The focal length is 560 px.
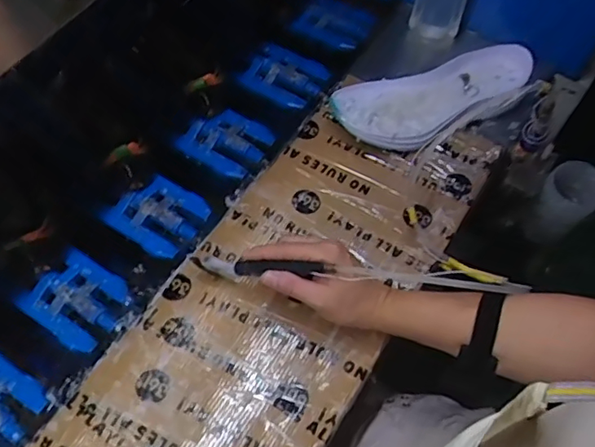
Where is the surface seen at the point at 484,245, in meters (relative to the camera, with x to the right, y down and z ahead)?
(0.305, 0.037, 0.911)

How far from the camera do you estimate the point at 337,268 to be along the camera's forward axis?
1.780 feet

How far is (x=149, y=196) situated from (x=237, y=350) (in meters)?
0.252

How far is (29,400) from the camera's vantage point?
0.601 m

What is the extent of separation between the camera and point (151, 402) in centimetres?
56.1

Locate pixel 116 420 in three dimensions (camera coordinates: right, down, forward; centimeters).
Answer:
(-17.9, 19.4, 55.0)

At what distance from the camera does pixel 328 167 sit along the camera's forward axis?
709mm

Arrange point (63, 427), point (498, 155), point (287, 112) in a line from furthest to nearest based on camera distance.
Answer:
point (287, 112), point (498, 155), point (63, 427)

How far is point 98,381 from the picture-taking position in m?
0.569

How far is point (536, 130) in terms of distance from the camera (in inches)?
27.33

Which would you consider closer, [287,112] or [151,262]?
[151,262]

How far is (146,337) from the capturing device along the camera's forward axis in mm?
595

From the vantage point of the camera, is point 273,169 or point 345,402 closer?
point 345,402

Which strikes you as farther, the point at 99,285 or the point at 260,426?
the point at 99,285

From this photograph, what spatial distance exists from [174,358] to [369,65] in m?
0.559

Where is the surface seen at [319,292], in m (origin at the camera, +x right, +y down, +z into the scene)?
(0.022, 0.068, 0.554)

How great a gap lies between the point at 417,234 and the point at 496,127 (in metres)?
0.203

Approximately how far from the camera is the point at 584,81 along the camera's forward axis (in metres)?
0.798

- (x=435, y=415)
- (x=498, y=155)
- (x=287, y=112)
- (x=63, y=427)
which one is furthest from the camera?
(x=287, y=112)

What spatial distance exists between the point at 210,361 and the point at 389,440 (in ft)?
0.713

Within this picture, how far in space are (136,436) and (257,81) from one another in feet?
1.695

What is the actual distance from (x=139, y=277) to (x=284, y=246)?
0.688ft

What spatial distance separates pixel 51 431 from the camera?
1.793 feet
